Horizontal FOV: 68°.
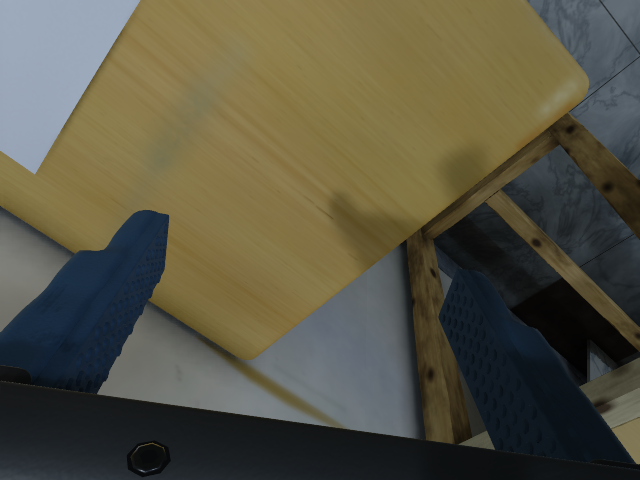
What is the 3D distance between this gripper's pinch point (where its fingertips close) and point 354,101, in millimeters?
255

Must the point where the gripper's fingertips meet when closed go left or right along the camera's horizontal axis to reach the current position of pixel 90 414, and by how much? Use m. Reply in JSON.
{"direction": "left", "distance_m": 0.026}

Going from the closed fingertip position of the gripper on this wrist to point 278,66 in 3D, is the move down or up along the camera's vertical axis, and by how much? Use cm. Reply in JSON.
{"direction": "up", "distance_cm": 14.3}

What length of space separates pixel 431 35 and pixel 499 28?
0.05 metres

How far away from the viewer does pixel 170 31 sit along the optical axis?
359mm

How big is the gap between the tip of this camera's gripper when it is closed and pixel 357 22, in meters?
0.26

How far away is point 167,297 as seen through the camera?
51.3 cm

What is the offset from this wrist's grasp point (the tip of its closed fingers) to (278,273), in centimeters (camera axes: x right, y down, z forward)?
(-3.9, 2.5, 32.8)

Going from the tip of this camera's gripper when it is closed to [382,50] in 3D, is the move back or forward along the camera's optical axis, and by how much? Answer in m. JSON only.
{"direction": "forward", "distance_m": 0.201}

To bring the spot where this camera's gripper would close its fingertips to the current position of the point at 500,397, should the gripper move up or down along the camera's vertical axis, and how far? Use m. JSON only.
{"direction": "down", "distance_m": 0.029}

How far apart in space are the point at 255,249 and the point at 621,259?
3.942ft

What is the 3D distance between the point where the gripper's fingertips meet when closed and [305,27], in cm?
25.7

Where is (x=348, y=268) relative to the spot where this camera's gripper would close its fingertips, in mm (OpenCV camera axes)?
(31, 19, 317)

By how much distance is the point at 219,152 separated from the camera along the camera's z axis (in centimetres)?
41.2

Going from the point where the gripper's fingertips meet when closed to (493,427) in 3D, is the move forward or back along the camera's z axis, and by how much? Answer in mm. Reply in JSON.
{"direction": "back", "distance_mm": 39}

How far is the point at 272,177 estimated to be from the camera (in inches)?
16.55

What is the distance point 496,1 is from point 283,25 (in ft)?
0.49

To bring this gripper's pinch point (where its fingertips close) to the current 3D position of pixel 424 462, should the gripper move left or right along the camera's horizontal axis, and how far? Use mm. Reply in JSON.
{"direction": "right", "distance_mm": 16}

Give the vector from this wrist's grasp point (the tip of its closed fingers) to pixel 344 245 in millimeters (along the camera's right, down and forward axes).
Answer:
(26, -4, 302)

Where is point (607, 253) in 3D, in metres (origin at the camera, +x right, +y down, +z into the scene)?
(0.773, 0.036, 1.279)
